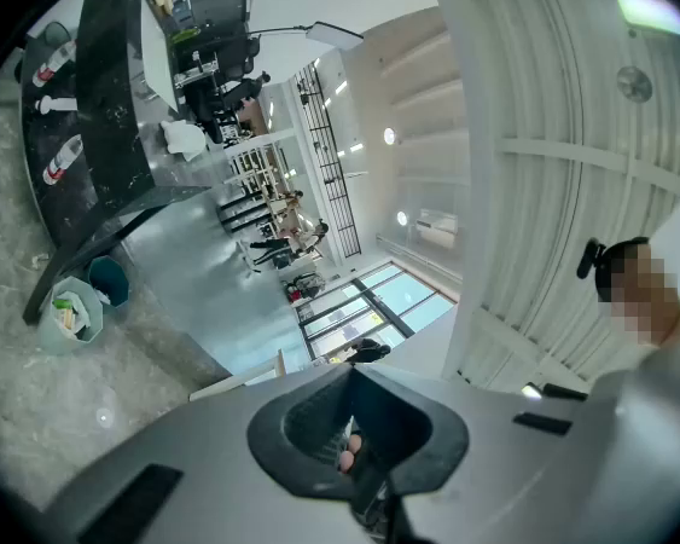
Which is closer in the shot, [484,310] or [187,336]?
[187,336]

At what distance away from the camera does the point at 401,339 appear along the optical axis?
463.2cm

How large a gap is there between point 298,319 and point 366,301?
94.52 inches

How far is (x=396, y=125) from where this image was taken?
5828 mm

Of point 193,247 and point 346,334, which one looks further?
point 346,334

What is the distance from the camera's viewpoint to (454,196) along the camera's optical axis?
5057 millimetres

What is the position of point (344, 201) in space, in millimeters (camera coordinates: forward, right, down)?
(6957, 177, -2812)

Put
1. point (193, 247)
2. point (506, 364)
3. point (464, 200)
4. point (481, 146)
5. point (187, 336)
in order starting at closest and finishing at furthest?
1. point (187, 336)
2. point (481, 146)
3. point (193, 247)
4. point (506, 364)
5. point (464, 200)

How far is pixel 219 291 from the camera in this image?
1.67 m

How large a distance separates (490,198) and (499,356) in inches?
82.85

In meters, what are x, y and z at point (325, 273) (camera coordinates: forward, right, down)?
(7.417, -0.593, 0.075)

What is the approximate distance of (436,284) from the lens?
18.050 ft

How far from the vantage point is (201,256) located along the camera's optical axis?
154.8cm

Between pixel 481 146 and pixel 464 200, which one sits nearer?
pixel 481 146

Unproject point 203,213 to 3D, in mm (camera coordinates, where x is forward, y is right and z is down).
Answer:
(1933, -1701, -726)

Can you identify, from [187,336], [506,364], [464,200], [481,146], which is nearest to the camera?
[187,336]

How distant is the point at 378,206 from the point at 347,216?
1.63 meters

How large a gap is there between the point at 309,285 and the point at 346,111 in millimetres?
7136

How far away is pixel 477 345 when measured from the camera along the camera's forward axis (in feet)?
7.33

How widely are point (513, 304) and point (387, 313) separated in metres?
3.96

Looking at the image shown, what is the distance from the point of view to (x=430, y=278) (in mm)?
5725

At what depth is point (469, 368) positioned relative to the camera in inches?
101.27

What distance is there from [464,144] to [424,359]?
5.93m
